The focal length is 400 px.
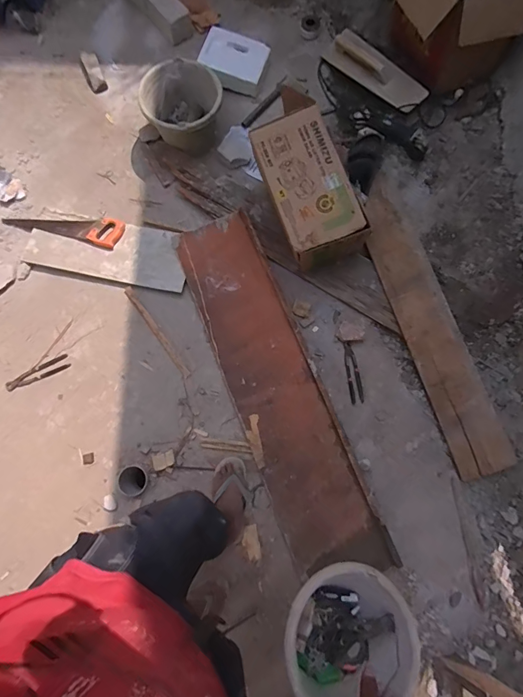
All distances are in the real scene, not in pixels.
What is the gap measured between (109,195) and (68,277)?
36.5 centimetres

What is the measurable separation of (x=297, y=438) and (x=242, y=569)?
17.90 inches

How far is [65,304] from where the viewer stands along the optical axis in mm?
1506

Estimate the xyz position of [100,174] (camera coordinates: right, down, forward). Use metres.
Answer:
(-0.641, -0.692, 1.594)

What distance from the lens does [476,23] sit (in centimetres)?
129.6

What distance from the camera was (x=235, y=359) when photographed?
1436 mm

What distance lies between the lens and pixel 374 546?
50.57 inches

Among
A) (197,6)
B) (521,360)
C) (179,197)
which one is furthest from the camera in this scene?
(197,6)

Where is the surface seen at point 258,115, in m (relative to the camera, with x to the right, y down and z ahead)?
(-0.012, -0.983, 1.678)

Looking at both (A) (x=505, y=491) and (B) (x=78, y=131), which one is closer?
(A) (x=505, y=491)

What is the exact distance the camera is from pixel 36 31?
1.769 m

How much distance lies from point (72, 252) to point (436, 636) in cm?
180.8

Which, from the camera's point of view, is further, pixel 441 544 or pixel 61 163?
pixel 61 163

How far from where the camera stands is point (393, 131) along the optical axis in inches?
61.41

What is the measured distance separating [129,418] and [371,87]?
1.626m

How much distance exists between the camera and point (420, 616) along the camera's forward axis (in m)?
1.280

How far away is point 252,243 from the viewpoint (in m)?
1.492

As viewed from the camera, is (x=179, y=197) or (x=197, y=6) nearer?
(x=179, y=197)

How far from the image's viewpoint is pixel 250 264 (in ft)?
4.848

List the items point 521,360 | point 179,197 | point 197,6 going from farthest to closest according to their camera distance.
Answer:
point 197,6, point 179,197, point 521,360

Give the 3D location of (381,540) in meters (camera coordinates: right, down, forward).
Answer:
(0.384, 0.614, 1.284)

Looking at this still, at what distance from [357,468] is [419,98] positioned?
141.3 centimetres

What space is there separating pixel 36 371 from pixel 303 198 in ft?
3.649
